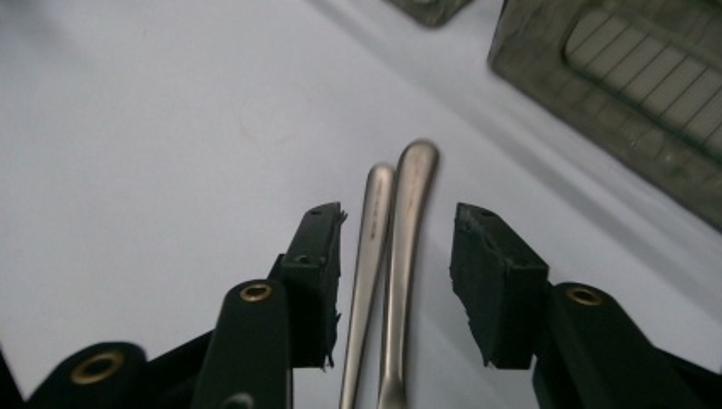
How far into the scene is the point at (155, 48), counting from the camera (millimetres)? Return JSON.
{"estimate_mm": 226}

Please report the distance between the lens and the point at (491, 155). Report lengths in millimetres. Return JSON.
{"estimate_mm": 173}

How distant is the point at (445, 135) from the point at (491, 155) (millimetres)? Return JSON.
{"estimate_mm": 24}

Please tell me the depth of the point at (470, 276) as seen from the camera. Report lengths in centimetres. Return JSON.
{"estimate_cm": 8.8}

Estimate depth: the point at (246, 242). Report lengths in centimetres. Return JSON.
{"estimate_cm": 17.4}

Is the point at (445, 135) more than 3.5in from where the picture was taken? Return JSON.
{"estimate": true}

